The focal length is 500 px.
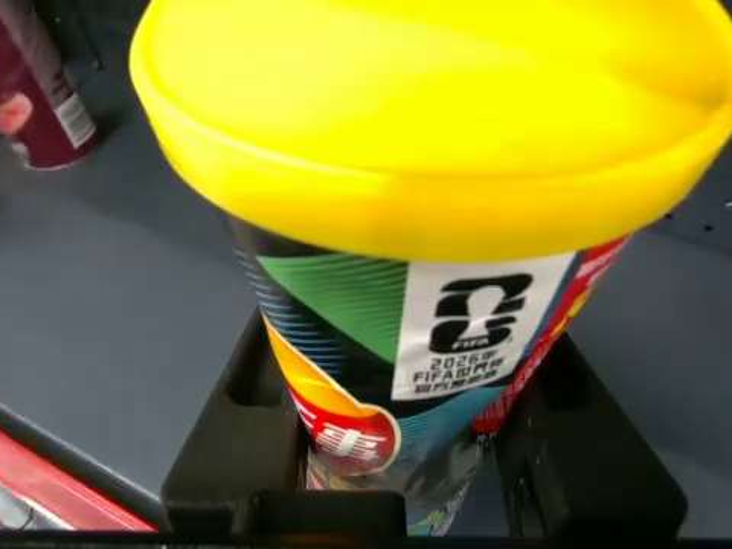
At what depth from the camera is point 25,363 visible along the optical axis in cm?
27.8

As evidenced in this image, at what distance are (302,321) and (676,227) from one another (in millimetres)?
360

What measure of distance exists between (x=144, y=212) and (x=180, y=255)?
0.171 feet

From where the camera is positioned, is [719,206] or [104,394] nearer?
[104,394]

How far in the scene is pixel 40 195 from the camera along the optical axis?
0.359 meters

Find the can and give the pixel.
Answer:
[446, 305]

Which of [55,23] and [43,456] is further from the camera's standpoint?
[55,23]

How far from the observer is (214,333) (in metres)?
0.294

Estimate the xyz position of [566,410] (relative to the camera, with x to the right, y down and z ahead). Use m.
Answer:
(0.032, 0.022, 0.081)

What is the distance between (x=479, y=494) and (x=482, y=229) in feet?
0.753

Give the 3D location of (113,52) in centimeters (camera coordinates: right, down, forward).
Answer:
(-22.5, -19.8, 44.4)

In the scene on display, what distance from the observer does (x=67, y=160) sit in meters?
0.376

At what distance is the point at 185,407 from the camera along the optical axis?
26.5 centimetres

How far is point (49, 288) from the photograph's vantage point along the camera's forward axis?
1.018ft

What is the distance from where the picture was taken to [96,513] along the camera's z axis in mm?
242

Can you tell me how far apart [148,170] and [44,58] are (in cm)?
9.5

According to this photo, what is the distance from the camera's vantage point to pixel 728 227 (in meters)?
0.326

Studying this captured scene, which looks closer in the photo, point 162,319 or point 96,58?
point 162,319
